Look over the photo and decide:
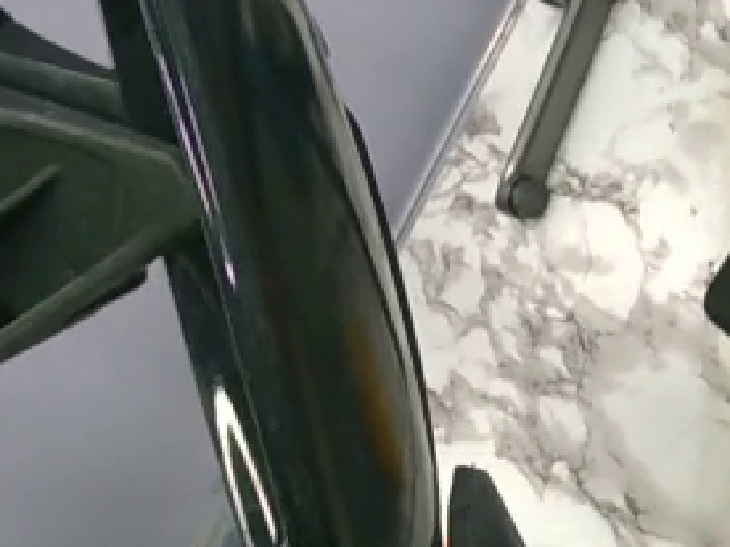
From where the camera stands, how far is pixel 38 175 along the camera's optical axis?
8.40 inches

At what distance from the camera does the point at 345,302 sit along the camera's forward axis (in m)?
0.09

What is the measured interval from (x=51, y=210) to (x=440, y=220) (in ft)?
1.58

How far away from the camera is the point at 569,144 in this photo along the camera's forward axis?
0.60 meters

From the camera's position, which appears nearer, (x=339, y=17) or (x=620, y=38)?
(x=620, y=38)

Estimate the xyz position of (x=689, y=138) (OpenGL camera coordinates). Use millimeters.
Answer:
(167, 69, -529)

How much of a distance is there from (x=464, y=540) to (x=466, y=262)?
54.5 cm

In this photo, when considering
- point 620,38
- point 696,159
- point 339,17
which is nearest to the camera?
point 696,159

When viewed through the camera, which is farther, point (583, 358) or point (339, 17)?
point (339, 17)

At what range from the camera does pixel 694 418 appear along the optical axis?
0.47 metres

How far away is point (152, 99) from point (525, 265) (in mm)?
422

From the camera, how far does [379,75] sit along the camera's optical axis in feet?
2.39

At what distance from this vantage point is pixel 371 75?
72.7 centimetres

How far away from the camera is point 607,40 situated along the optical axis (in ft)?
1.98

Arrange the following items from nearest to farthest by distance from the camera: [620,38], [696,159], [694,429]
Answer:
[694,429]
[696,159]
[620,38]

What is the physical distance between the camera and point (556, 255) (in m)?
0.58

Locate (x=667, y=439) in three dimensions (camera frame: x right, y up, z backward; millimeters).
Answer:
(144, -79, -480)

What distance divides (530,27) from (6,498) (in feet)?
1.57

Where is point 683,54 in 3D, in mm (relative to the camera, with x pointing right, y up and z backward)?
(170, 117, -549)

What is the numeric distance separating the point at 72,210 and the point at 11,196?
1.4 cm

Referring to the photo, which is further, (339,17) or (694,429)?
(339,17)

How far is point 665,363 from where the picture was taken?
0.50m

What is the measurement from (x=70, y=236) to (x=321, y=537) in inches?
5.69
